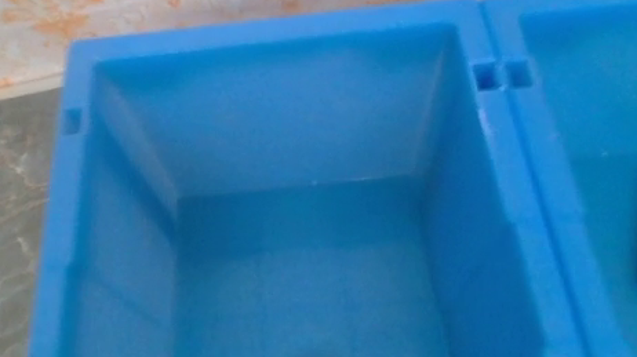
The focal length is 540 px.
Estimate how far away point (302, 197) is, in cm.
28.6
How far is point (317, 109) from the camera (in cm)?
22.7
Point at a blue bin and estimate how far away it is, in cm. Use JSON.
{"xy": [294, 199], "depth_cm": 28.6}
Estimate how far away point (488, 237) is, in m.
0.176
